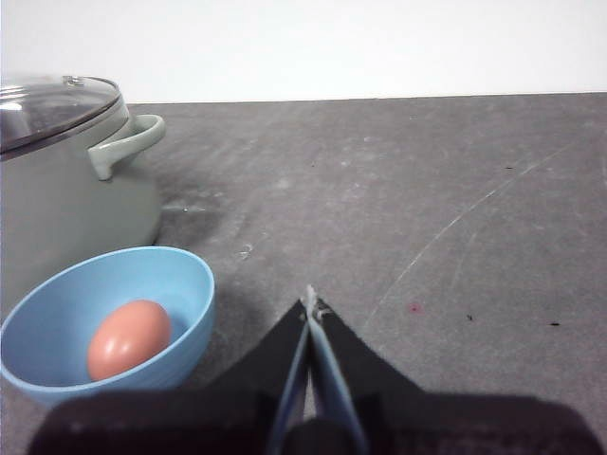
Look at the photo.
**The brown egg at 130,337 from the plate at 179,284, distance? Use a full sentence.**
From the brown egg at 130,337 to the plate at 179,284 it is 2.2 inches.

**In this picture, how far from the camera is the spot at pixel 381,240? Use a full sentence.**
The scene depth at the spot at pixel 381,240 is 15.2 inches.

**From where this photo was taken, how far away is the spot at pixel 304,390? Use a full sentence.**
The spot at pixel 304,390 appears at a camera distance of 4.7 inches.

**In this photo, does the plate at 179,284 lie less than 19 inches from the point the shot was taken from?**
yes

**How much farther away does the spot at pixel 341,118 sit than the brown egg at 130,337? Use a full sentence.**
In this image, the spot at pixel 341,118 is behind the brown egg at 130,337 by roughly 16.9 inches.

